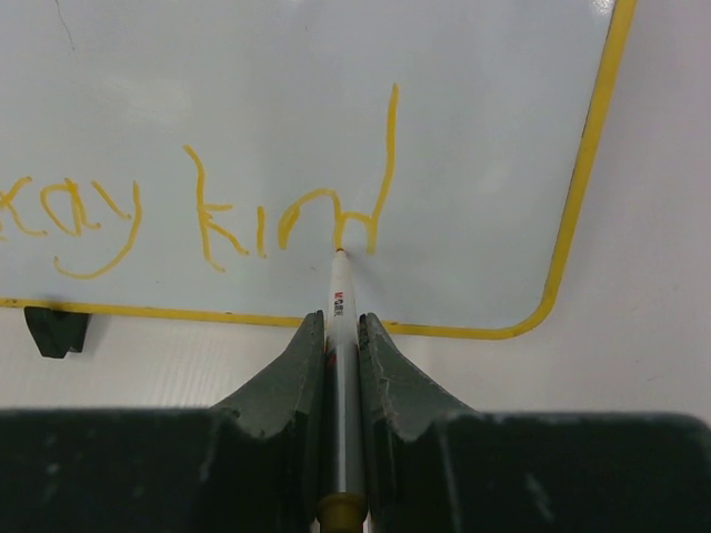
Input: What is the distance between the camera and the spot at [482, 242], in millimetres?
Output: 206
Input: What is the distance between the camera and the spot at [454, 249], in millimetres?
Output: 209
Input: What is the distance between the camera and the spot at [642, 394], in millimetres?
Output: 251
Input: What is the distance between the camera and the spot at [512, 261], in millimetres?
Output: 210
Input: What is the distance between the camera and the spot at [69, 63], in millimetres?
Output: 183
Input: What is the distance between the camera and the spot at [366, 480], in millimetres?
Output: 86
